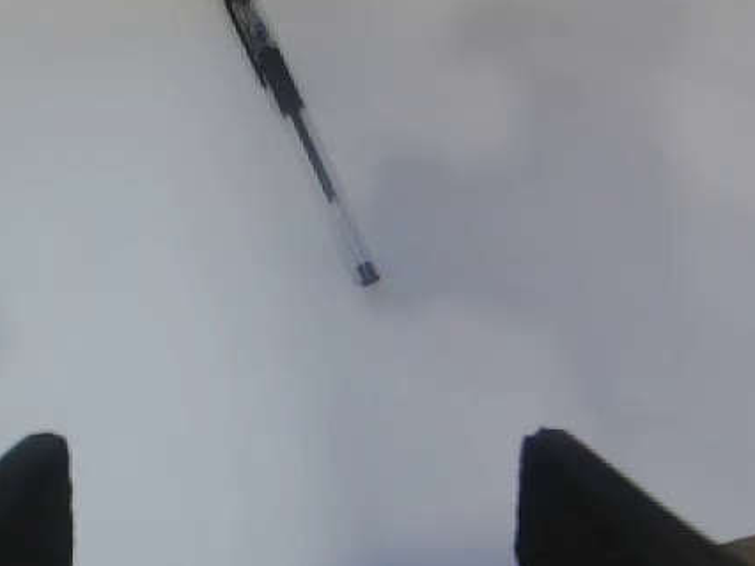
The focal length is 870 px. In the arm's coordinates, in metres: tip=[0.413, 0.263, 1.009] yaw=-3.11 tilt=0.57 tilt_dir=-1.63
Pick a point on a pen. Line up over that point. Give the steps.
Pen: pixel (266, 57)
Going straight down, the gripper lands at: (251, 460)
Offset right in the image ≈ 0.003 m
Offset up in the image ≈ 0.172 m
Image right, in the arm's axes = (cos(yaw), sin(yaw)) = (cos(-3.11), sin(-3.11)) = (-1.000, -0.032)
Image up, in the arm's axes = (-sin(yaw), cos(yaw)) = (0.032, -1.000)
Move = offset right × image right + offset up × image up = 0.003 × (-1.000, -0.032) + 0.172 × (0.032, -1.000) = (0.003, -0.172) m
Target = tip + move = (0.413, 0.263) + (0.003, -0.172) = (0.416, 0.091) m
Distance to move = √(0.003² + (-0.172)²) = 0.172 m
Lined up before the move (within 0.02 m)? 0.172 ≥ 0.02, so no
